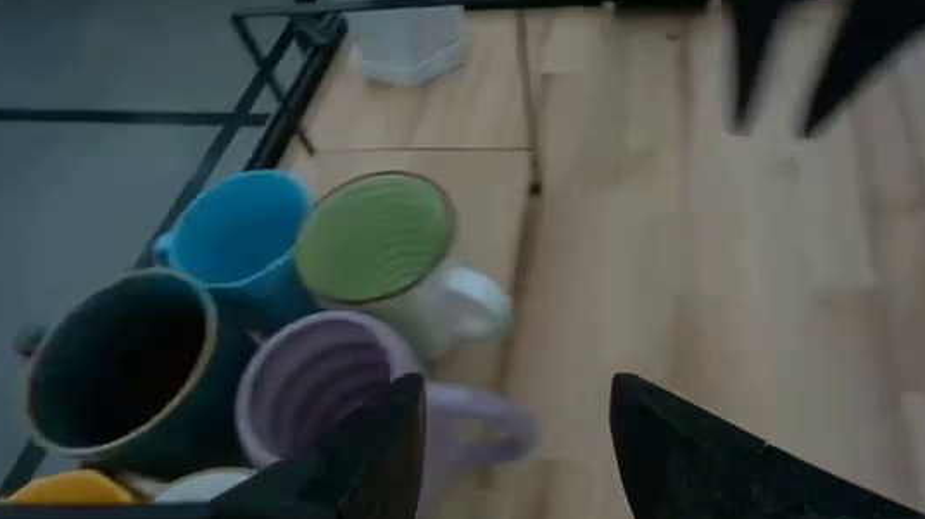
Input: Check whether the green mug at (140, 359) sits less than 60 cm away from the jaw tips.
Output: yes
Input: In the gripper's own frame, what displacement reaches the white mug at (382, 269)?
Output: left: 6.5 cm; down: 3.4 cm; forward: 21.1 cm
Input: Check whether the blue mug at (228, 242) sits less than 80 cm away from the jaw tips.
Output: yes
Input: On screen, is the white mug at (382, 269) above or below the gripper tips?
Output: above
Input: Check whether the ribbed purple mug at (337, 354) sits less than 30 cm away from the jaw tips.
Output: yes
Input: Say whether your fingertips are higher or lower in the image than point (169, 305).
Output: lower
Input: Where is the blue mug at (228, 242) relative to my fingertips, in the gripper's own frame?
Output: left: 17.1 cm; down: 2.8 cm; forward: 25.4 cm
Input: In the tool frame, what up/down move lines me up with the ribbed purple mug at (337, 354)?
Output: down: 6.5 cm
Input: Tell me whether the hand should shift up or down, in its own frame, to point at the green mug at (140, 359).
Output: down
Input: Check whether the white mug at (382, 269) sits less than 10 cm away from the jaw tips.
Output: no
